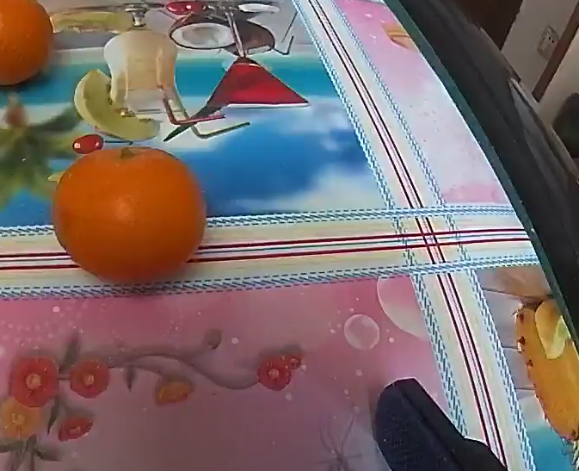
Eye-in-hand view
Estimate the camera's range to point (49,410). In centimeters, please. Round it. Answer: ~10 centimeters
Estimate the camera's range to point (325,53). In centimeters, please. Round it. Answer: ~20 centimeters
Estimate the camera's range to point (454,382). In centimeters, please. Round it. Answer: ~13 centimeters
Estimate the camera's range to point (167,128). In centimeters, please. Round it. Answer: ~16 centimeters
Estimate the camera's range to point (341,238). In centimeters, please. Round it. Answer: ~15 centimeters
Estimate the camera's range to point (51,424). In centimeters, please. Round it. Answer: ~10 centimeters
